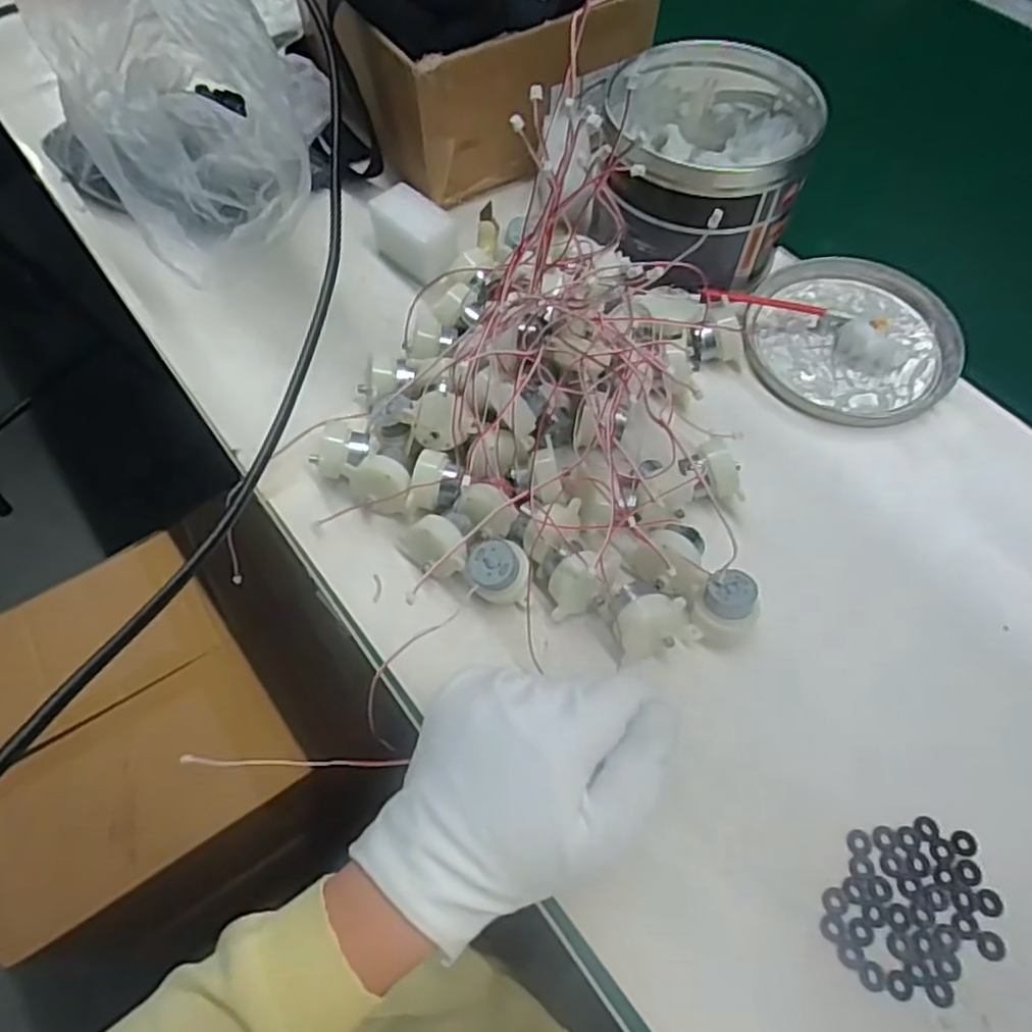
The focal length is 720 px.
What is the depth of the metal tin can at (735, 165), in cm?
46.4
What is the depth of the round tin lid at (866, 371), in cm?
46.0
